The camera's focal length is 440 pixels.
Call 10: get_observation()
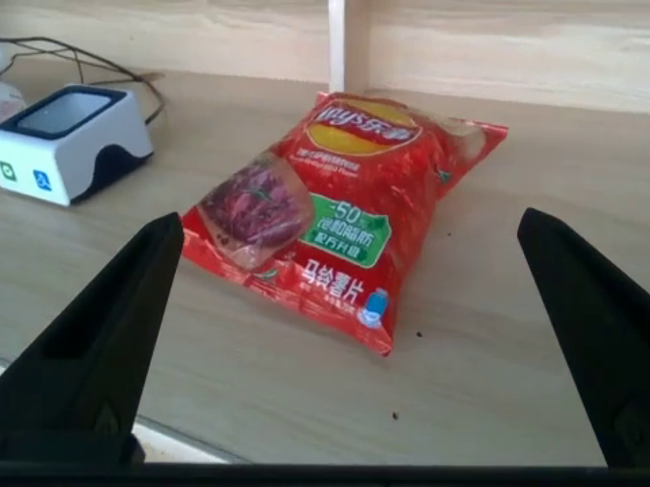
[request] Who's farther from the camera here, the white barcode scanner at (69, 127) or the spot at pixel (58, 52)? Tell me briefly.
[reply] I think the spot at pixel (58, 52).
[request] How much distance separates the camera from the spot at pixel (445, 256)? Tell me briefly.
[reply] It's 315 mm away.
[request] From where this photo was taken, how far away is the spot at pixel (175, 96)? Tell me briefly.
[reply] Roughly 604 mm from the viewpoint.
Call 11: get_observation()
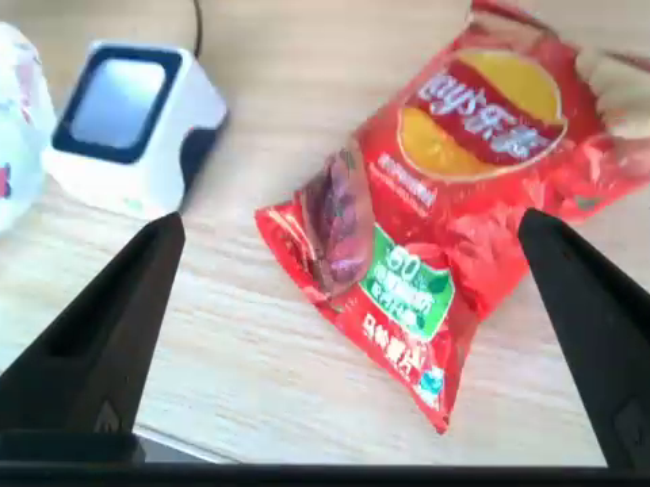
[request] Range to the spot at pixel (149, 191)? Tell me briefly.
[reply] It's roughly 304 mm from the lens.
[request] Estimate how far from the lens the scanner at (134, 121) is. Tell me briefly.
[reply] It's 306 mm away.
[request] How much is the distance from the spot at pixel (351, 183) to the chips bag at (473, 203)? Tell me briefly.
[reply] I get 71 mm.
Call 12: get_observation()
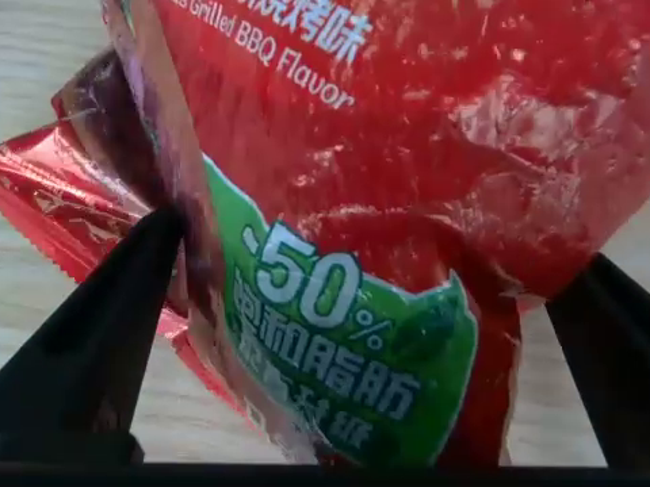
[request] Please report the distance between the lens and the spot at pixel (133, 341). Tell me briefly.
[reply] Roughly 89 mm from the viewpoint.
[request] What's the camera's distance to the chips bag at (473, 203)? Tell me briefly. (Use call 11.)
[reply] The chips bag at (473, 203) sits about 215 mm away.
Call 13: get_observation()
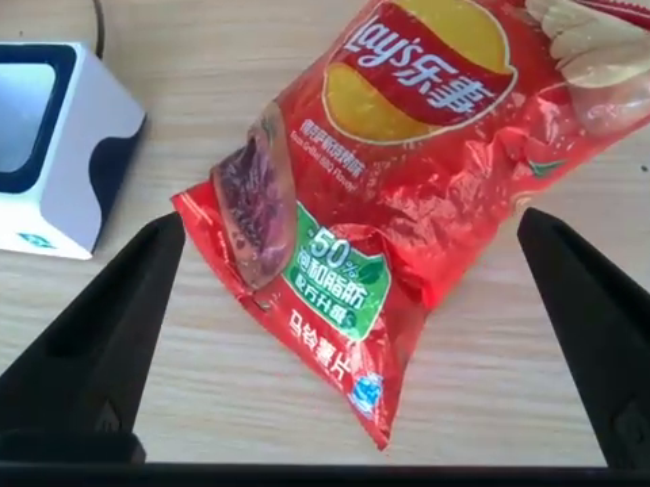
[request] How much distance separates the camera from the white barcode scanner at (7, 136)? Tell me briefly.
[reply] It's about 246 mm away.
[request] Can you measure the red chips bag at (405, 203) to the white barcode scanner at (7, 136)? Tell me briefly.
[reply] About 227 mm, straight-line.
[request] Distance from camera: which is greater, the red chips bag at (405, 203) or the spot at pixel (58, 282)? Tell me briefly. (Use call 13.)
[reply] The more distant is the spot at pixel (58, 282).
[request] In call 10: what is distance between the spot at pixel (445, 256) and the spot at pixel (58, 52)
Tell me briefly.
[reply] 805 mm
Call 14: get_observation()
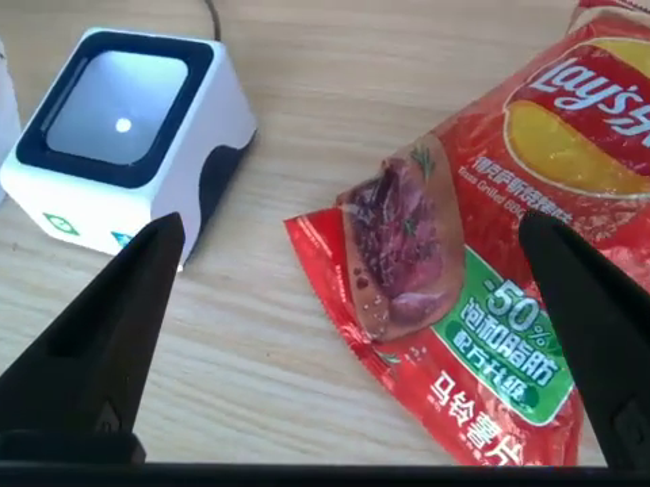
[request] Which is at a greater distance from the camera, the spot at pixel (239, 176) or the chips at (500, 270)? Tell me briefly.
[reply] Looks like the spot at pixel (239, 176).
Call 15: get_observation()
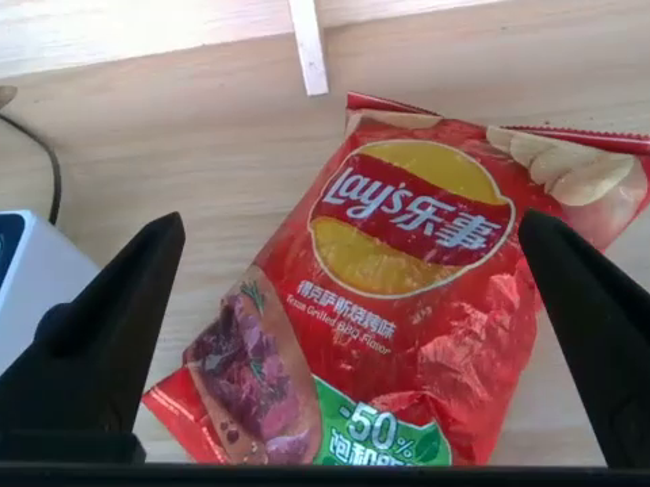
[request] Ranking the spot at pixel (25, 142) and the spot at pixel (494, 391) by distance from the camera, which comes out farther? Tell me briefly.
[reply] The more distant is the spot at pixel (25, 142).
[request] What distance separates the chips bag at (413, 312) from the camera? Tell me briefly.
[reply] That's 165 mm.
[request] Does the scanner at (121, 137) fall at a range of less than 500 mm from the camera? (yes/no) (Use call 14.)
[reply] Yes
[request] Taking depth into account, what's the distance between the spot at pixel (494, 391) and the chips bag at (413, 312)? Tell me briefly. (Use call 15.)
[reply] That's roughly 40 mm.
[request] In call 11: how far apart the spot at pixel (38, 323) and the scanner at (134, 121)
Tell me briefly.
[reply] I'd say 177 mm.
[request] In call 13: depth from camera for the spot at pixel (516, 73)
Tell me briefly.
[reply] About 171 mm.
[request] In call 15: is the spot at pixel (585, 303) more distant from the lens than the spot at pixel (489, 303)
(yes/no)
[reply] No
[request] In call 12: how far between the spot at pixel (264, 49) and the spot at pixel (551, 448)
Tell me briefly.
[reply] roughly 124 mm
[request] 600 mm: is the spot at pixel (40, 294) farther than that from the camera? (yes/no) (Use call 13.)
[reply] No
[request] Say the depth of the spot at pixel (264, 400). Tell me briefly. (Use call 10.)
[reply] 232 mm.
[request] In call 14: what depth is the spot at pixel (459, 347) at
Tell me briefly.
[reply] About 162 mm from the camera.
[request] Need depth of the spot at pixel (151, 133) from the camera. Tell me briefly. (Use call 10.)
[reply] That's 512 mm.
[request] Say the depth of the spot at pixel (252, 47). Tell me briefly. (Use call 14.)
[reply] Maybe 336 mm.
